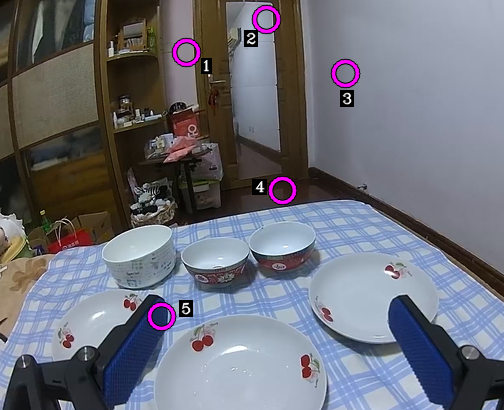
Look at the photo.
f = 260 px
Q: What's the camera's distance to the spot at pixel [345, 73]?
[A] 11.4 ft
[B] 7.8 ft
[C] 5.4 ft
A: C
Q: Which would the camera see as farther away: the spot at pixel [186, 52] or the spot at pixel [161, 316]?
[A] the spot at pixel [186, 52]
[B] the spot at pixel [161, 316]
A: A
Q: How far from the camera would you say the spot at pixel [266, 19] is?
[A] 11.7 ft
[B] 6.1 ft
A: B
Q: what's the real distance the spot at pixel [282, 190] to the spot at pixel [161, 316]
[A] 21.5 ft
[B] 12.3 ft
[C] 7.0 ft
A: C
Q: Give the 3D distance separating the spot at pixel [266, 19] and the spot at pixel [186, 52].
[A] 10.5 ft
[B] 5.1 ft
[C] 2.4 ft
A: C
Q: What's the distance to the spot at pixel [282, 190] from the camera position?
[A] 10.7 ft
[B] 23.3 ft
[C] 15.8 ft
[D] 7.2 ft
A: D
